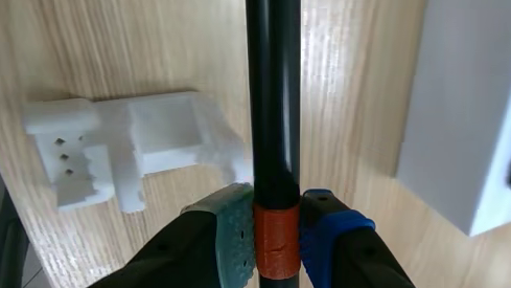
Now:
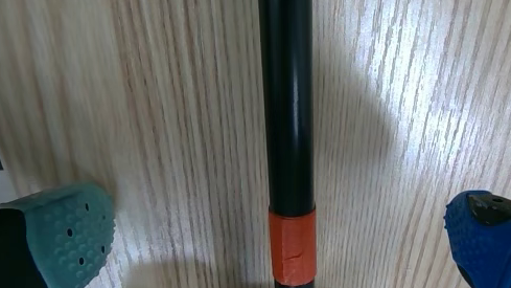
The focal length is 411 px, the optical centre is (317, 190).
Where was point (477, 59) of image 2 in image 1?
out of view
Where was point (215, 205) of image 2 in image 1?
[91, 4]
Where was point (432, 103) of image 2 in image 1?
out of view
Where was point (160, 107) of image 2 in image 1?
out of view
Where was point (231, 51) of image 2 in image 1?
out of view
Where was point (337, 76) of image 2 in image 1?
out of view
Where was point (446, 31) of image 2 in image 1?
out of view
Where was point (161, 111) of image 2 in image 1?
out of view
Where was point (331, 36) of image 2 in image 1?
out of view
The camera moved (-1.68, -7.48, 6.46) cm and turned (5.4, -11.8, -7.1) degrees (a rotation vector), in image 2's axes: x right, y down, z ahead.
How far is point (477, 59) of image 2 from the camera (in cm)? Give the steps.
Match in image 1: out of view, so can't triangulate
Depth ≈ 12.2 cm
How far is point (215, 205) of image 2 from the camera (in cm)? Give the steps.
Match in image 1: (91, 4)
Lens distortion: small
With the camera's turn undone = (91, 4) rotated by (-5.4, 11.8, 7.1) degrees = (216, 43)
Shift in y = 43 - 205 = -162 px
Pixels from centre = 43 - 190 = -147 px
Depth = (focal length * move down - pixels from centre * move ahead) / shift = (411 * (-7.48) - (-147) * 6.46) / (-162) = (-3074.28 - (-949.62)) / (-162) = -2124.66 / (-162) = 13.1 cm
